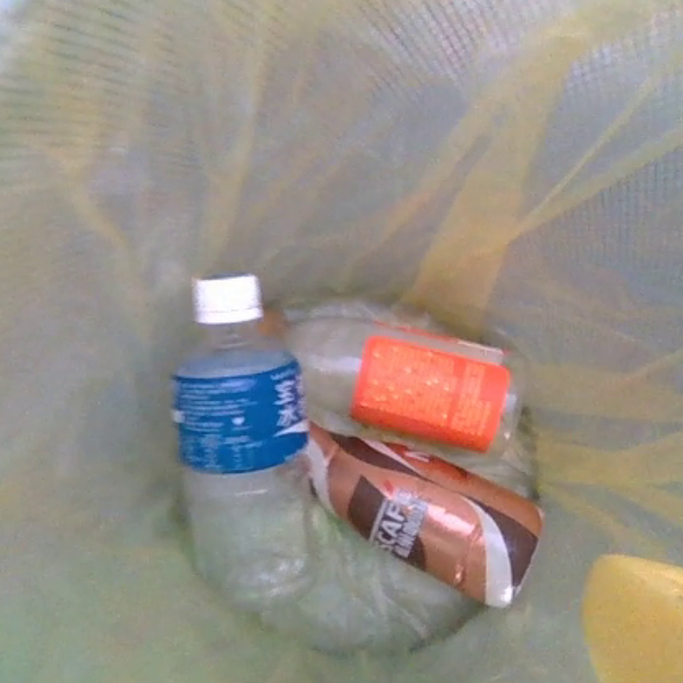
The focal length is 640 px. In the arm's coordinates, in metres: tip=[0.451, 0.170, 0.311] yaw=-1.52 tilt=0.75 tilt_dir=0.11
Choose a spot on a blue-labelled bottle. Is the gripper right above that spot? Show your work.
Blue-labelled bottle: at (241, 418)
Where the gripper would land: (290, 553)
Offset right in the picture: about -0.020 m
Offset up in the picture: about 0.058 m
Picture right, in the arm's axes = (cos(yaw), sin(yaw)) = (cos(-1.52), sin(-1.52)) = (0.051, -0.999)
Picture up, in the arm's axes = (-sin(yaw), cos(yaw)) = (0.999, 0.051)
Move = offset right * picture right + offset up * picture up = -0.020 * (0.051, -0.999) + 0.058 * (0.999, 0.051) = (0.057, 0.023) m
Goal = tip + move = (0.451, 0.170) + (0.057, 0.023) = (0.508, 0.193) m
Distance to move = sqrt(0.057^2 + 0.023^2) = 0.061 m
Lined up (within 0.02 m)? 0.061 >= 0.02, so no
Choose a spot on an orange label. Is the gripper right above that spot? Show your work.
Orange label: at (418, 390)
Where the gripper would land: (290, 553)
Offset right in the picture: about 0.069 m
Offset up in the picture: about 0.082 m
Picture right, in the arm's axes = (cos(yaw), sin(yaw)) = (cos(-1.52), sin(-1.52)) = (0.051, -0.999)
Picture up, in the arm's axes = (-sin(yaw), cos(yaw)) = (0.999, 0.051)
Move = offset right * picture right + offset up * picture up = 0.069 * (0.051, -0.999) + 0.082 * (0.999, 0.051) = (0.085, -0.065) m
Goal = tip + move = (0.451, 0.170) + (0.085, -0.065) = (0.536, 0.105) m
Distance to move = sqrt(0.085^2 + (-0.065)^2) = 0.107 m
Lined up (within 0.02 m)? 0.107 >= 0.02, so no
